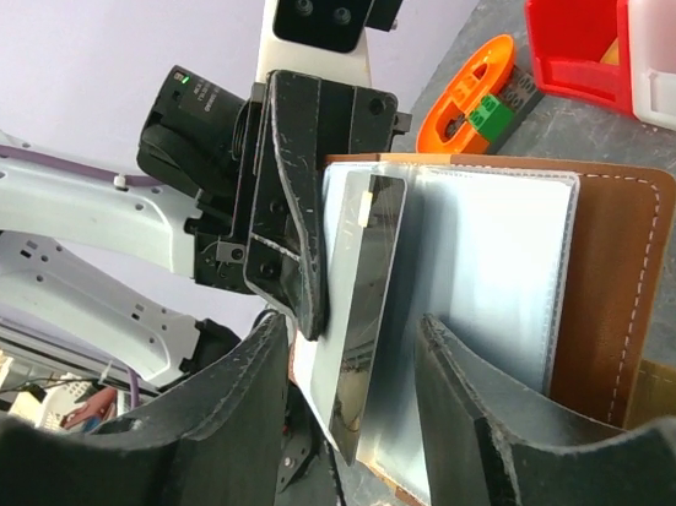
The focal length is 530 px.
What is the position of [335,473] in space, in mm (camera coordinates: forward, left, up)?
(465, 2, -196)

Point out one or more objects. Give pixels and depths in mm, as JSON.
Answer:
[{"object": "dark grey credit card", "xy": [363, 289], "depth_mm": 164}]

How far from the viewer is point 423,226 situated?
0.154 metres

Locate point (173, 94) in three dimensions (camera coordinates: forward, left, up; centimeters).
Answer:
(31.5, 9.6, 9.2)

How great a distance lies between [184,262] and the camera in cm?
38.1

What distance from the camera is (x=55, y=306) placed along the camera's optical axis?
1.520 feet

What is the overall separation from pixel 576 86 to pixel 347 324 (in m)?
0.287

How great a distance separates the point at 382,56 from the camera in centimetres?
77.4

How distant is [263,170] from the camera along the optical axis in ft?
0.815

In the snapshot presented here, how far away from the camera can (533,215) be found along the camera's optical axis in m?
0.119

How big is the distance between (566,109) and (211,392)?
40.9 centimetres

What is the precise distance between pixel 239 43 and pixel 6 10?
28.6cm

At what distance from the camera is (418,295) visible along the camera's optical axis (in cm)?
15.4

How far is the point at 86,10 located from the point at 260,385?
0.751 m

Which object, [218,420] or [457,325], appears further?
[457,325]

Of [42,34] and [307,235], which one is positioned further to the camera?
[42,34]

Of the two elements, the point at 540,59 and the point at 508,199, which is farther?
the point at 540,59

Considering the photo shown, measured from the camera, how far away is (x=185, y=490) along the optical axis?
2.20 inches
